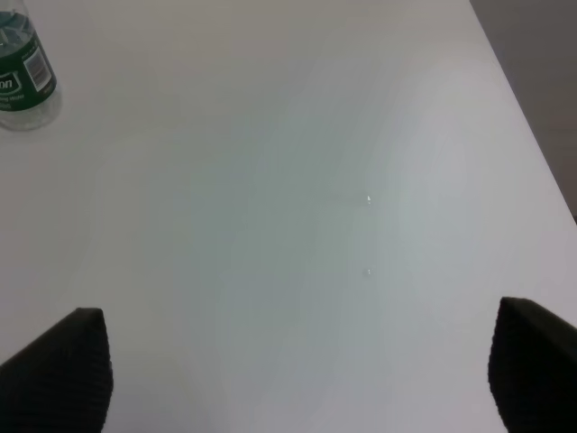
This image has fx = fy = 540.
Moving forward 0.1 m along where it's aimed, does the hand stay short of the bottle? Yes
Is the bottle left or right of the gripper, and by how much, in metres? 0.207 m left
